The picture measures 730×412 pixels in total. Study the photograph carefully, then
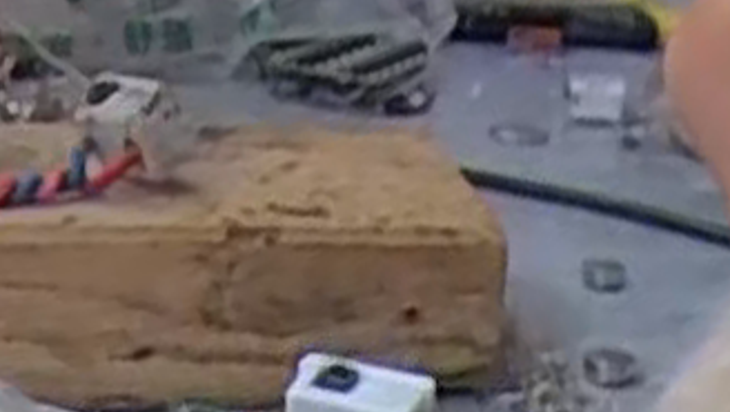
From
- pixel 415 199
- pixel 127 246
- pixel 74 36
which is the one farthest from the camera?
pixel 74 36

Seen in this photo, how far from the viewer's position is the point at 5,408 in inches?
10.66

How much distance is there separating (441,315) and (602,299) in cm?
9.3

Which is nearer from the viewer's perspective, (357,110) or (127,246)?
(127,246)

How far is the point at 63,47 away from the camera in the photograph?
0.617 metres

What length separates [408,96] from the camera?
63.2 centimetres

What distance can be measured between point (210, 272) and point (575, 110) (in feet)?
0.988

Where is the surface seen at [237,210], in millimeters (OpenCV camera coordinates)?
(-26, 1, 356)

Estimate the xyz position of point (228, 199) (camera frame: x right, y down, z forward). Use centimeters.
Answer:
(-2.8, -0.1, 36.2)

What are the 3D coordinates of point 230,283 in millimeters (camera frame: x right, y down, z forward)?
(-27, 16, 348)

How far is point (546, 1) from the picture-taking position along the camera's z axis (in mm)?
760

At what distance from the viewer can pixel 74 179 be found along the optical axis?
0.354m

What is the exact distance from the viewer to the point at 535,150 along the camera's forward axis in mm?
591

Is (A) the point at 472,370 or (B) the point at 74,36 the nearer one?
(A) the point at 472,370

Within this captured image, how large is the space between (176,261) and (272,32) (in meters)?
0.301

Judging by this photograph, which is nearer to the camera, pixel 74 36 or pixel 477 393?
pixel 477 393

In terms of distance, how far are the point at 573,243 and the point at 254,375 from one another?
0.141m

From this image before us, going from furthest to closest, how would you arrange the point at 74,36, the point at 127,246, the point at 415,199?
the point at 74,36, the point at 415,199, the point at 127,246

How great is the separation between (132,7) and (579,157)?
16.6 cm

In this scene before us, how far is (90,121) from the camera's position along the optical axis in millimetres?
362

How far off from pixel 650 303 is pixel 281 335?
0.403ft

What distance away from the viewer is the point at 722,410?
21.4 centimetres

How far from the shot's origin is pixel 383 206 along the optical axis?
0.371 metres
